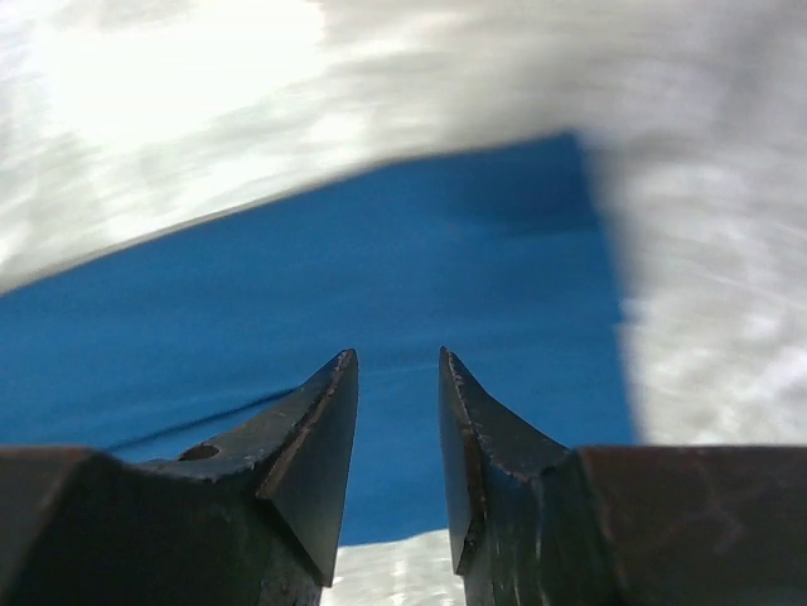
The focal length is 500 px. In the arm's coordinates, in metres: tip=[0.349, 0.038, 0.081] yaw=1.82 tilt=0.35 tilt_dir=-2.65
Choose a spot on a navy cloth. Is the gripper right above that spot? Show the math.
Navy cloth: at (474, 253)
Spot straight below the gripper: (416, 263)
Error right in the image ≈ 0.024 m
Error up in the image ≈ 0.005 m
Image right, in the arm's axes = (cos(yaw), sin(yaw)) = (cos(1.82), sin(1.82)) = (-0.247, 0.969)
Image up, in the arm's axes = (-sin(yaw), cos(yaw)) = (-0.969, -0.247)
Move = error right × image right + error up × image up = 0.024 × (-0.247, 0.969) + 0.005 × (-0.969, -0.247) = (-0.011, 0.022) m
Goal = tip + move = (0.349, 0.038) + (-0.011, 0.022) = (0.338, 0.060) m
Distance to move = √((-0.011)² + 0.022²) = 0.025 m
Lined up (within 0.02 m)? 0.025 ≥ 0.02, so no
